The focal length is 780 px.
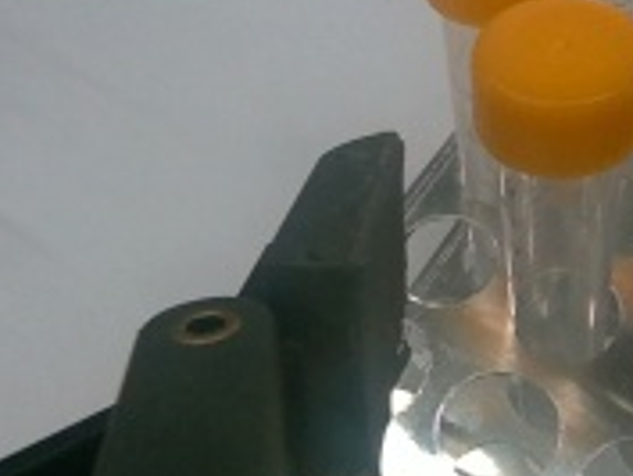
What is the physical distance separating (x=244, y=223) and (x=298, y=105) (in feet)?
0.165

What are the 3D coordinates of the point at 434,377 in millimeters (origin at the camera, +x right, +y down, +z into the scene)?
(19, 22, 124)

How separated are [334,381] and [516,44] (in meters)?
0.042

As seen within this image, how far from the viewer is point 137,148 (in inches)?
10.72

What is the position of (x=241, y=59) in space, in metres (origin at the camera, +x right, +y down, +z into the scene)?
(-0.025, -0.065, 0.290)

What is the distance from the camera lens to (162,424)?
0.065 metres

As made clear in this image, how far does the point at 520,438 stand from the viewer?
0.115 metres

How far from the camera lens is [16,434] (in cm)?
22.0

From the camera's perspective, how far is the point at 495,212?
141 mm

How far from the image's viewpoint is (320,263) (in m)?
0.079

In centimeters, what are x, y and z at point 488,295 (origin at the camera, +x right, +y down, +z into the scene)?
(2.9, 1.0, 13.1)

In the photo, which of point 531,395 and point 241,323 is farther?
point 531,395

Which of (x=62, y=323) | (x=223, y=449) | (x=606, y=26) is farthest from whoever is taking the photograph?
(x=62, y=323)

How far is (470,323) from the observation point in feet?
0.420

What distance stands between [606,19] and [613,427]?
0.063m

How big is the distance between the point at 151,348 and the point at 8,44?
0.271 meters

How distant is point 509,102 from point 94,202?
0.200 meters

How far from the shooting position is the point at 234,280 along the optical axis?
0.234m

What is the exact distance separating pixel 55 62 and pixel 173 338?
0.830ft

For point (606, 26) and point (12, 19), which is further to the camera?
point (12, 19)

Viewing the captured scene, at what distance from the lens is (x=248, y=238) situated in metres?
0.242

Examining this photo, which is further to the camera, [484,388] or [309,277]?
[484,388]

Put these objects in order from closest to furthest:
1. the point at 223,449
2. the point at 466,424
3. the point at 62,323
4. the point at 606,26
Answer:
the point at 223,449 → the point at 606,26 → the point at 466,424 → the point at 62,323
